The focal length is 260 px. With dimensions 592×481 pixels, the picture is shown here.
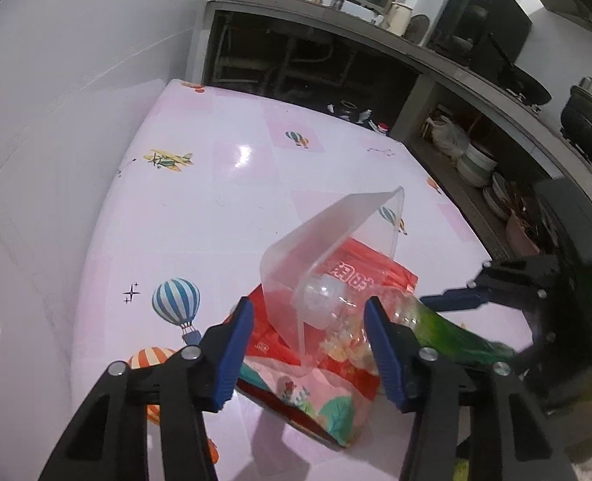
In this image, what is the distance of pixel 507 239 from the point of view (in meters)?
0.698

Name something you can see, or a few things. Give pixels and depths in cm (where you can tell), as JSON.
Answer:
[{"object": "red bag", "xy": [318, 388], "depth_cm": 17.5}, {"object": "white tiled wall", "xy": [52, 83]}, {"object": "box", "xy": [331, 231]}]

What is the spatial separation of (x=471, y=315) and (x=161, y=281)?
0.357m

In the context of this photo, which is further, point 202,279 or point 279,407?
point 202,279

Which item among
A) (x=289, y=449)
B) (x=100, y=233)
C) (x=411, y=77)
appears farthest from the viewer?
(x=411, y=77)

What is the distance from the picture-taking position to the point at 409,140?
3.578 feet

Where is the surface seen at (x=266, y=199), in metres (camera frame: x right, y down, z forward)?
(-0.035, -0.048, 0.303)

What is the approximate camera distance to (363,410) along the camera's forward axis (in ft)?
0.560

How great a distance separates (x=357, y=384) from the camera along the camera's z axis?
18.6cm

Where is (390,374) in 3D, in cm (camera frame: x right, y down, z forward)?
(3.0, 4.4, 7.2)

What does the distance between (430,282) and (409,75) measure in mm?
1422

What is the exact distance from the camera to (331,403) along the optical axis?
0.167 m

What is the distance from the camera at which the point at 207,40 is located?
2.630 feet

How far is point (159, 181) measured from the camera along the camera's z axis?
0.887ft

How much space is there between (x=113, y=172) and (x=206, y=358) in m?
0.319

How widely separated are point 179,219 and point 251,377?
0.167m

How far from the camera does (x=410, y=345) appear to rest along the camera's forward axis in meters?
0.079

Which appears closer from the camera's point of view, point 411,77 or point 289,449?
point 289,449
